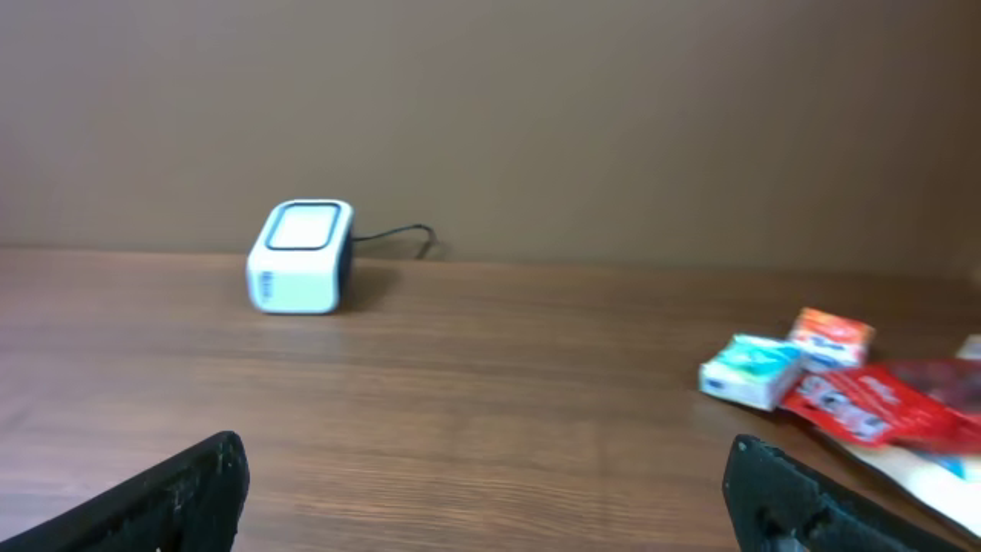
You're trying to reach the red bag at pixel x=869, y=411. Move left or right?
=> right
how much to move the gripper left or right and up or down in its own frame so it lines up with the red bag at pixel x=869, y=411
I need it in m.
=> right: 0.246 and down: 0.141
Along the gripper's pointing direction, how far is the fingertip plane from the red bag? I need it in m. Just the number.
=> 0.182
